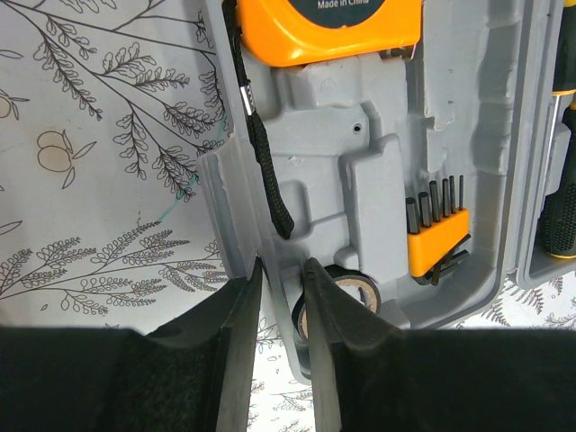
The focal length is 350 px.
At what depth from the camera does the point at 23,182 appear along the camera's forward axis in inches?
4.46

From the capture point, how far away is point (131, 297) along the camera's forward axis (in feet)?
0.461

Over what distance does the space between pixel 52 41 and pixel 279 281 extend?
0.109 metres

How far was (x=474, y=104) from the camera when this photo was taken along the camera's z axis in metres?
0.153

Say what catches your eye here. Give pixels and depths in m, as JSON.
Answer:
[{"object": "tool case", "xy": [360, 199], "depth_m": 0.138}]

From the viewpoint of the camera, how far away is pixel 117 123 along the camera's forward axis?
0.116 metres

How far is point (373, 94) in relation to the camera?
0.124m

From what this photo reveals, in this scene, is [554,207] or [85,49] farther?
[554,207]

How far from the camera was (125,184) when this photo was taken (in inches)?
4.88

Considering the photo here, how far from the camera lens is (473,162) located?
0.540 feet

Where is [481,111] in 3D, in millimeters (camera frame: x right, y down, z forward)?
(85, -49, 154)

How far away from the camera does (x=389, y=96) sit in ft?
0.419

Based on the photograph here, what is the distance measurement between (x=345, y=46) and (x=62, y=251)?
119 mm

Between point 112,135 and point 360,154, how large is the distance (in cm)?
8.9

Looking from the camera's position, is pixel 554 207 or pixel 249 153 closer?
pixel 249 153

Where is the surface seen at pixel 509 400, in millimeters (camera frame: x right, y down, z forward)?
(19, 16, 30)

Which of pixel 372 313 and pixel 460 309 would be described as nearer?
pixel 372 313

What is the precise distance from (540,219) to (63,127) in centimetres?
22.9
